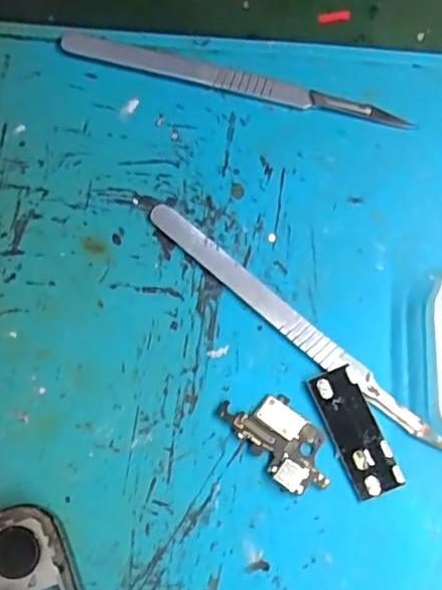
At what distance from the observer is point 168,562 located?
0.18 m

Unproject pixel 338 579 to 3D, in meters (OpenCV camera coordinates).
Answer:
(0.038, 0.091, 0.177)

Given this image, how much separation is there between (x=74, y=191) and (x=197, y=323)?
6.9cm

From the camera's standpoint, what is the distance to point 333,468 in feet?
0.62

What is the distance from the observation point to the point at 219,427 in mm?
195

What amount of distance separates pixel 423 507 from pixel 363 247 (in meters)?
0.09

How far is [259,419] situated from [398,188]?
0.324 feet

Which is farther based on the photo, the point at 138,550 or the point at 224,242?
the point at 224,242

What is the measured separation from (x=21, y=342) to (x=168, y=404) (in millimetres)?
56

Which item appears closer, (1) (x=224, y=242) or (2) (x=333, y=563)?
(2) (x=333, y=563)

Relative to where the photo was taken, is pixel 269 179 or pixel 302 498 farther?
pixel 269 179

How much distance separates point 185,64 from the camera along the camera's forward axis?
0.24 metres

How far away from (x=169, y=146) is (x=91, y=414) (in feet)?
0.34

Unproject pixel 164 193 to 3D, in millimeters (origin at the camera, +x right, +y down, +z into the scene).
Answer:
(-21, -36, 228)

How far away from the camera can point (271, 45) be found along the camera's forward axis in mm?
249

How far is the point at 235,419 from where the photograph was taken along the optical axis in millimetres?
195

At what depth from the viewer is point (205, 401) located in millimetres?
198

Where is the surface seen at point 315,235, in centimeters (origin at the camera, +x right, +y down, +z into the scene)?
(3.4, -2.0, 22.1)

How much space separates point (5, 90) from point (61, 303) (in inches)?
3.54

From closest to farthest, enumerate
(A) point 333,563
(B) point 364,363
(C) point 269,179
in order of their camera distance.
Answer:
1. (A) point 333,563
2. (B) point 364,363
3. (C) point 269,179

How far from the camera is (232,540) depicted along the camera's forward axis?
18.1 cm

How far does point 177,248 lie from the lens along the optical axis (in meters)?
0.22

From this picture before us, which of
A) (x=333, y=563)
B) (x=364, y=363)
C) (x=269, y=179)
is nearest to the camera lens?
(x=333, y=563)
